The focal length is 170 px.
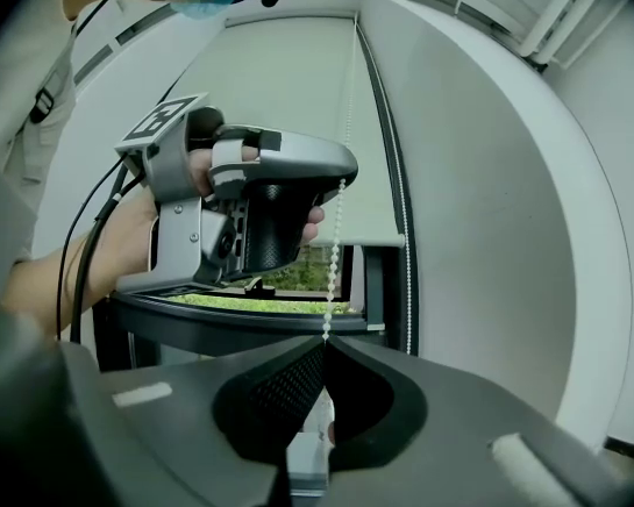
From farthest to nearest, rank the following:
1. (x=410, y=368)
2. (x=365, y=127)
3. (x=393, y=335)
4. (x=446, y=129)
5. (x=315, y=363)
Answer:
(x=365, y=127) → (x=393, y=335) → (x=446, y=129) → (x=315, y=363) → (x=410, y=368)

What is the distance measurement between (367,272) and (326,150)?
0.781ft

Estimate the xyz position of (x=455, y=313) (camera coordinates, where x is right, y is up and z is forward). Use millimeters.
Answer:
(169, -74, 173)

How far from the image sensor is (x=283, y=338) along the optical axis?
296 mm

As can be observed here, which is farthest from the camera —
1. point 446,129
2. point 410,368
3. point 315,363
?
point 446,129

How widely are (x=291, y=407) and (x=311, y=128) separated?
0.423 m

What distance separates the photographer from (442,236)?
20.8 cm

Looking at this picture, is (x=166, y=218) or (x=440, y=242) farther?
(x=440, y=242)

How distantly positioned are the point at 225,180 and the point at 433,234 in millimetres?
266

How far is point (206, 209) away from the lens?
9.3cm

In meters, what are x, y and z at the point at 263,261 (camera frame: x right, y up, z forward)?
(-0.040, -0.006, 0.130)

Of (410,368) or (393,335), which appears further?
(393,335)

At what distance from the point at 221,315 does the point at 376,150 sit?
443mm

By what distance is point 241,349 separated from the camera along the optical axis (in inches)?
11.62

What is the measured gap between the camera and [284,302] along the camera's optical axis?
639 millimetres

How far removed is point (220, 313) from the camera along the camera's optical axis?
306 mm

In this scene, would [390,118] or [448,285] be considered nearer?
[448,285]

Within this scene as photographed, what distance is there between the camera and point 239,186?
114 mm

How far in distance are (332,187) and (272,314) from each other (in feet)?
0.838

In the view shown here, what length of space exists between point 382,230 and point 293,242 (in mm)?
198

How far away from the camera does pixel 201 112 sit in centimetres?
9.4

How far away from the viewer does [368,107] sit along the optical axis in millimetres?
342

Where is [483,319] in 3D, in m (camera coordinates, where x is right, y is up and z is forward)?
(0.167, -0.067, 0.128)
